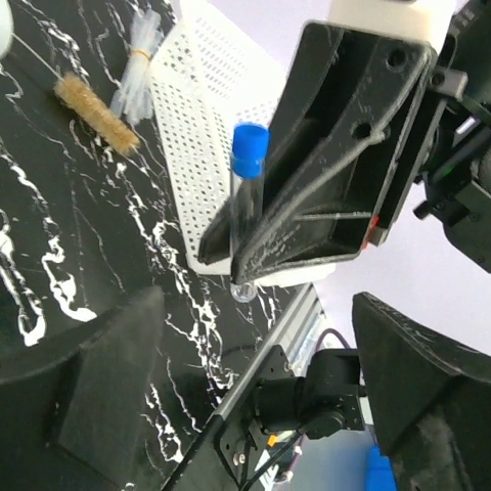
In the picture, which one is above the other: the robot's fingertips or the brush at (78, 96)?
The brush at (78, 96)
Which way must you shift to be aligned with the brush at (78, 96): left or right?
left
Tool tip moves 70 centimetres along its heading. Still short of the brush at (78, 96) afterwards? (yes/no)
No
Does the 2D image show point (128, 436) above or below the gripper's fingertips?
Below
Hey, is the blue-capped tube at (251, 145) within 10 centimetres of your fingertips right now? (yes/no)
Yes
